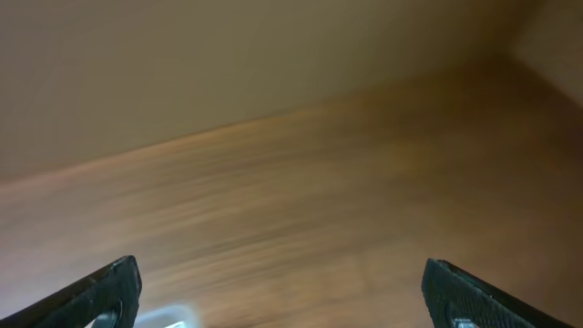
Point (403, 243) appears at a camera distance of 39.7 cm.
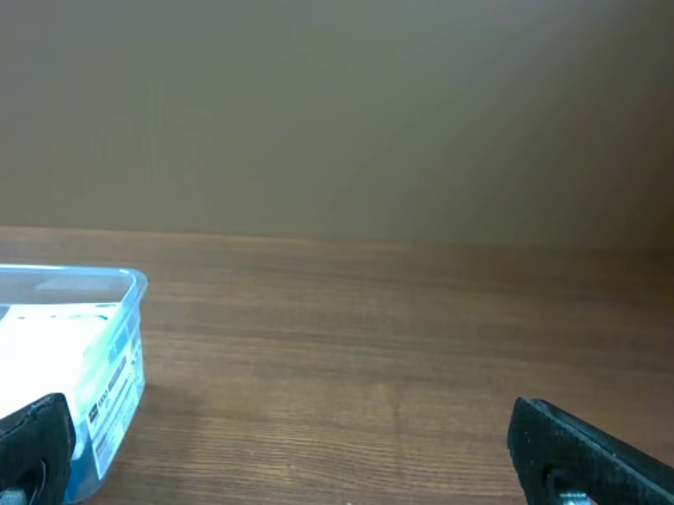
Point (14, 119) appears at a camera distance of 54.1 cm.
